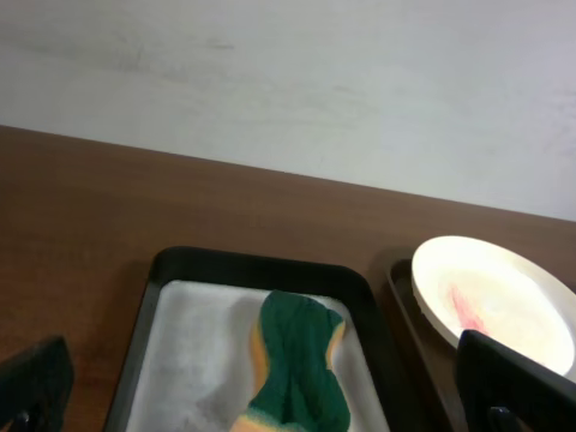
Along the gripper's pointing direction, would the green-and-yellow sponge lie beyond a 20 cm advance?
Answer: No
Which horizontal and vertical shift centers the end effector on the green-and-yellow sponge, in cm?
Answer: right by 2.1, down by 14.0
